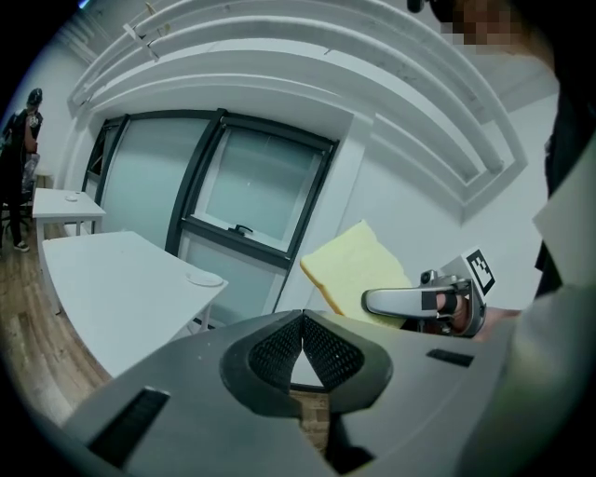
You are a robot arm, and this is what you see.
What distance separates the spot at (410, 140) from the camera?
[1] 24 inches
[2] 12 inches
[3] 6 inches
[1]
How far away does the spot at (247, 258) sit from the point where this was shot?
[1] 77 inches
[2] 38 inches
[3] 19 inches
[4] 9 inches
[2]
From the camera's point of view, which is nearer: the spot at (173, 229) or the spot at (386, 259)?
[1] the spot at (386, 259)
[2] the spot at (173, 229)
[1]
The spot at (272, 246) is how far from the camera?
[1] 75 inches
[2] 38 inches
[2]
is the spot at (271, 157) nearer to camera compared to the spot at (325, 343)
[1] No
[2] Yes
[1]
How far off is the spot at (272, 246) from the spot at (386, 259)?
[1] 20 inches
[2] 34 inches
[2]
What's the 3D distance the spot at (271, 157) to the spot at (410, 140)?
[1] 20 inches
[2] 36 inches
[2]
